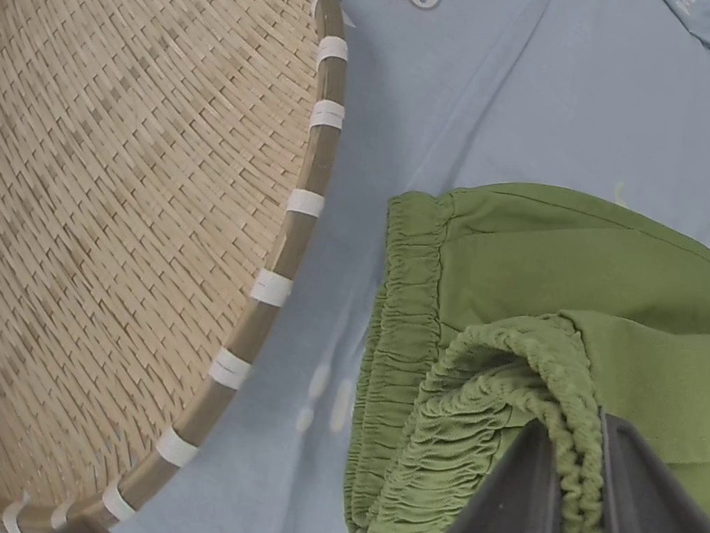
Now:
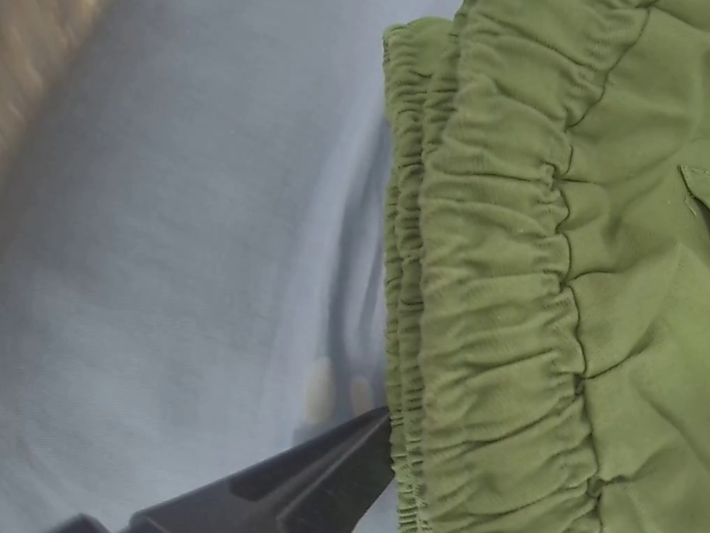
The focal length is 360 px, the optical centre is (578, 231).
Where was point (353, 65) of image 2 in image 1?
[370, 210]
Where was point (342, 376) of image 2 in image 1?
[337, 377]
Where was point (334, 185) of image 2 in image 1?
[351, 282]
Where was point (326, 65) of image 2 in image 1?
[354, 209]
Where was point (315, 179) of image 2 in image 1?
[342, 277]
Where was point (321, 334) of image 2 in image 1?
[333, 355]
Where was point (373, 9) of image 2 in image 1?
[385, 169]
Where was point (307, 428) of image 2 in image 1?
[317, 398]
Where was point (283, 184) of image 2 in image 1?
[326, 277]
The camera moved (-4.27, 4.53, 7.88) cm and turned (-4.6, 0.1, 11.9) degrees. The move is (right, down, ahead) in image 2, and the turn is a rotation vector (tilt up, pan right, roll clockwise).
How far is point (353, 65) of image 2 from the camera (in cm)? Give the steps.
Match in image 1: (370, 210)
Lens distortion: too large to triangulate
Estimated depth ≈ 8.6 cm
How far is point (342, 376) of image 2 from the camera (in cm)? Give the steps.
Match in image 1: (337, 377)
Lens distortion: too large to triangulate
Estimated depth ≈ 7.0 cm
